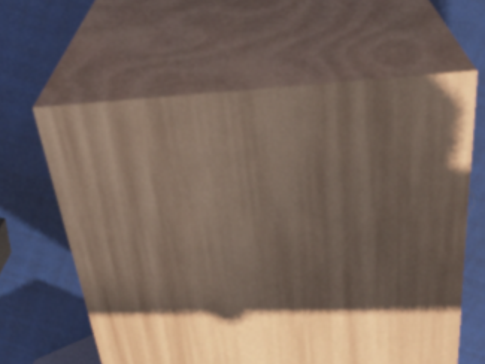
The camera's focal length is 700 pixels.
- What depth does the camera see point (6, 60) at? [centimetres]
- 12.3 centimetres
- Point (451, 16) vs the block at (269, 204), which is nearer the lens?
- the block at (269, 204)
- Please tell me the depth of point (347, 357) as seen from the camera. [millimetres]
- 100 millimetres
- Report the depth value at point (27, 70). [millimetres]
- 124 millimetres
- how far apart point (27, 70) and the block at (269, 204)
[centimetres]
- 6.1 centimetres
